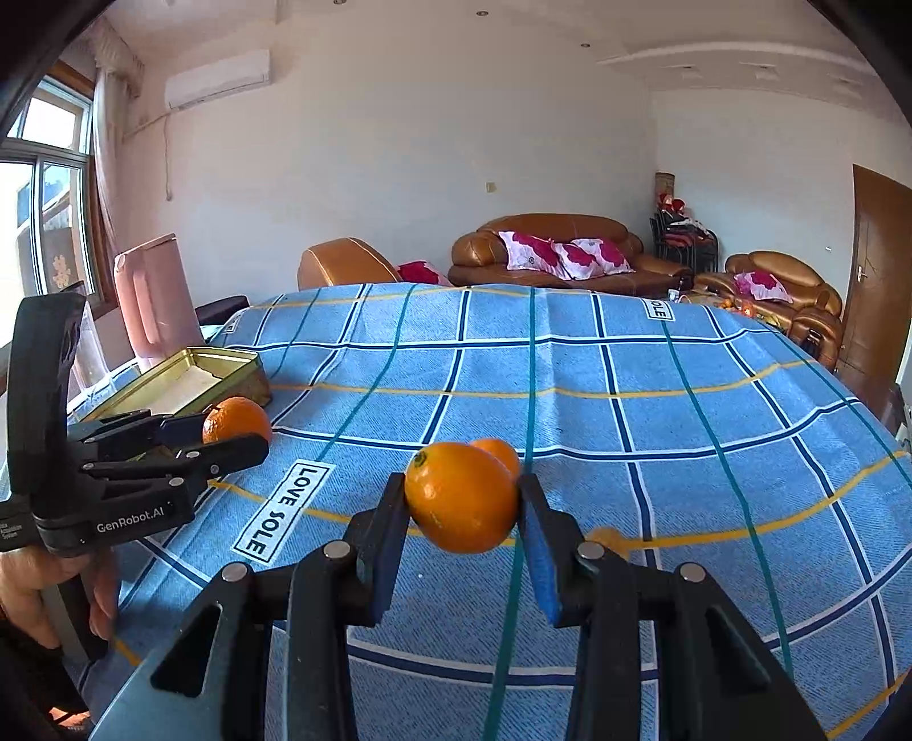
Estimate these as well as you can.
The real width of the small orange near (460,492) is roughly 34 mm.
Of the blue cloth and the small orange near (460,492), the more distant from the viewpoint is the blue cloth.
